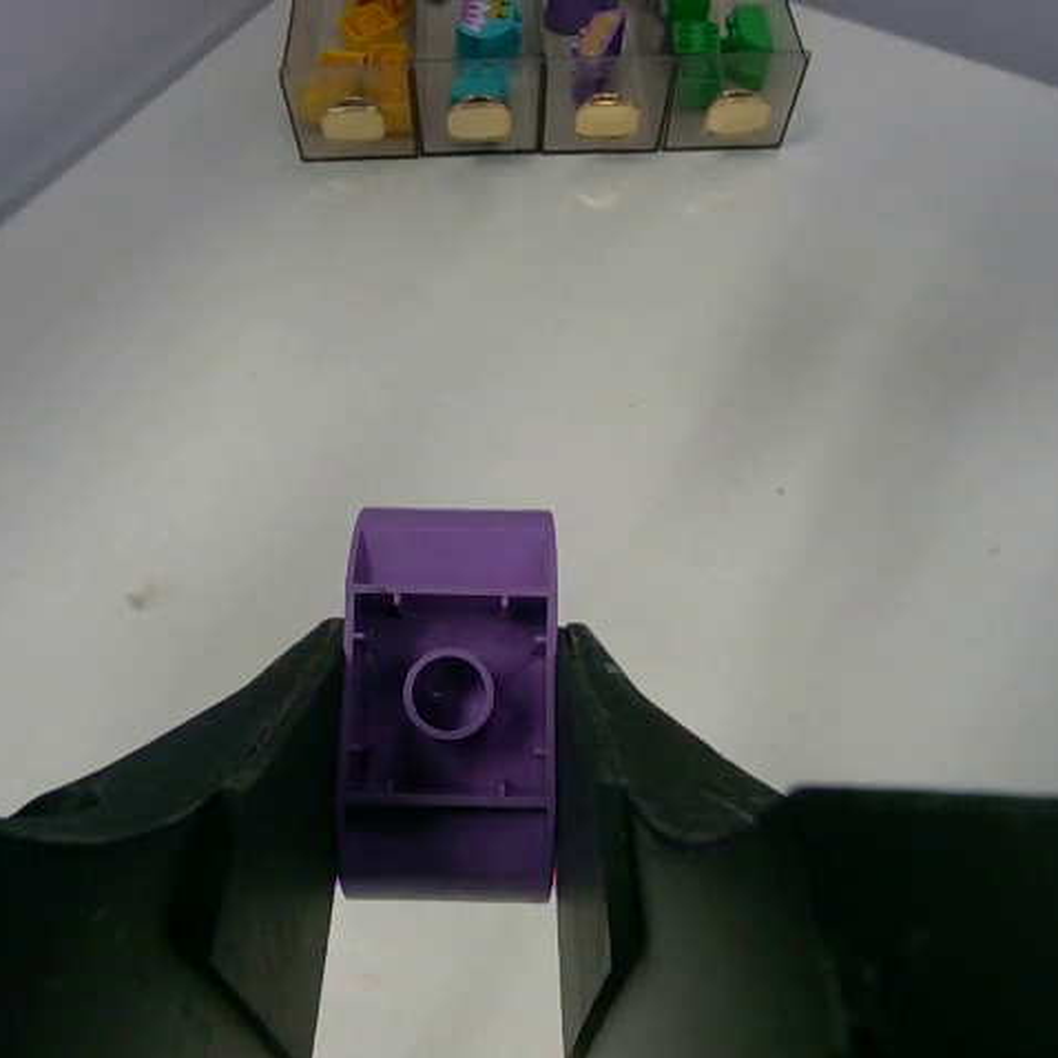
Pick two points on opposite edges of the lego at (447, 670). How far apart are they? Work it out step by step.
Real size: about 5.5 cm
Edge pixels: (444, 894), (450, 511)
Size in pixels = sqrt((450 - 444)^2 + (894 - 511)^2) = 383 px
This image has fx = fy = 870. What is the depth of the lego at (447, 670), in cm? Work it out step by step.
Depth = focal length * real size / size in pixels = 870 * 5.5 / 383 = 12.5 cm
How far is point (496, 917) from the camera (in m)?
0.356
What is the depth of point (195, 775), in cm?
8.3
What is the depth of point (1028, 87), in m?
0.585
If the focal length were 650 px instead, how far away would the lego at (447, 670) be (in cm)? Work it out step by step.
Depth = focal length * real size / size in pixels = 650 * 5.5 / 383 = 9.3 cm
